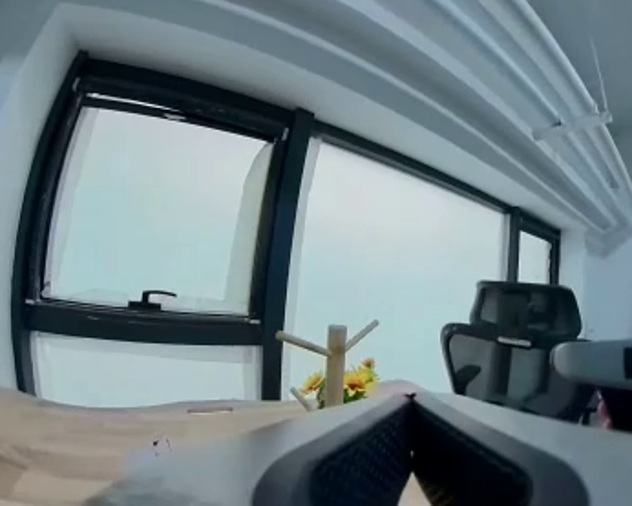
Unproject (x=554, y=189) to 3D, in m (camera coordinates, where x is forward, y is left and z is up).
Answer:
(1.512, -1.732, 0.496)

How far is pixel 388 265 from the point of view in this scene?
4.393ft

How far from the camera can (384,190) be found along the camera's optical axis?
1.338 metres

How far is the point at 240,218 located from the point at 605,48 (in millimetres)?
2745

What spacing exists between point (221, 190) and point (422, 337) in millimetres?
1223

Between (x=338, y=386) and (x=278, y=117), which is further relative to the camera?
(x=278, y=117)

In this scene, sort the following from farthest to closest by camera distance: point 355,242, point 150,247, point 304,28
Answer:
point 355,242
point 150,247
point 304,28

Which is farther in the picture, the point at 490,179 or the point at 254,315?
the point at 490,179

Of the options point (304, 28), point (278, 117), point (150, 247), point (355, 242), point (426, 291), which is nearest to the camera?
point (304, 28)

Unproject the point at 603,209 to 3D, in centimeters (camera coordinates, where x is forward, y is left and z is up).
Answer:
(170.6, -271.8, 44.3)

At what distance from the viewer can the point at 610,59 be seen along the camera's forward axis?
1.063 m

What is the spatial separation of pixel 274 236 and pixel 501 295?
799 mm

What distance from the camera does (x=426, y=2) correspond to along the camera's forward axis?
24.86 inches

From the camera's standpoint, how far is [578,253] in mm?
1786

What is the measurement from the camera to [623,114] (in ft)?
4.850

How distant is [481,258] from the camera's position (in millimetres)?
1605

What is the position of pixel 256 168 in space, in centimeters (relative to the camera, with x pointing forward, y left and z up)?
(111.3, 24.5, 33.2)

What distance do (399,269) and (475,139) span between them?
78.6 cm

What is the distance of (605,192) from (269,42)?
2569 millimetres

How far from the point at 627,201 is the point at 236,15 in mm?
3025

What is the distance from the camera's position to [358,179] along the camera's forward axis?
1291mm

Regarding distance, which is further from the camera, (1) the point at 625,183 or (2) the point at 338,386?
(1) the point at 625,183

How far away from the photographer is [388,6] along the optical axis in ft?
2.226
